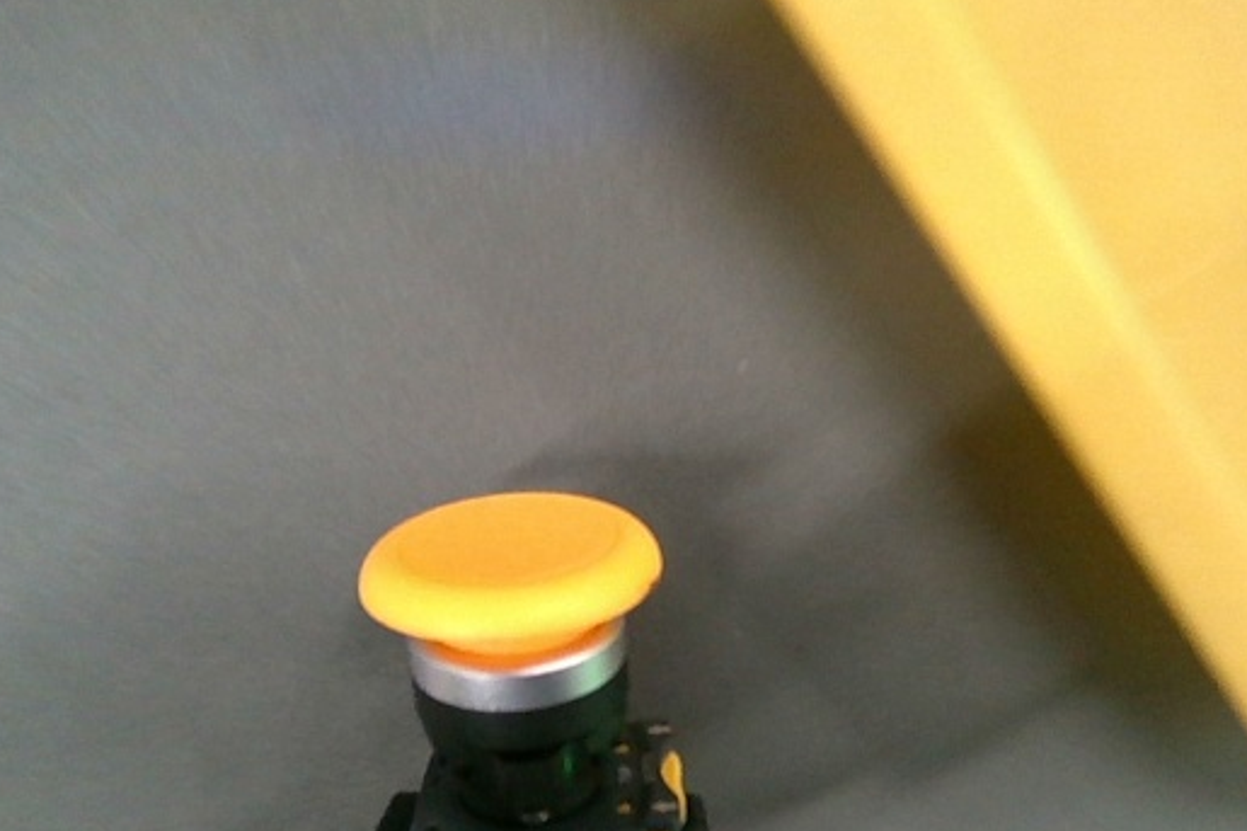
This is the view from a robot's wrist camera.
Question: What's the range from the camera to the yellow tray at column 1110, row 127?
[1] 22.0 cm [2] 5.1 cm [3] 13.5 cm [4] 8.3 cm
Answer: 3

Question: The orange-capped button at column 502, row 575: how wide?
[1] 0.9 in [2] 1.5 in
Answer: 2

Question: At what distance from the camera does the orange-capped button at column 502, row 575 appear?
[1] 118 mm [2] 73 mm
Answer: 1

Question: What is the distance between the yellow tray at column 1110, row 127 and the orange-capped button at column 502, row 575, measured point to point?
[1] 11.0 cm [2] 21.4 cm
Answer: 1

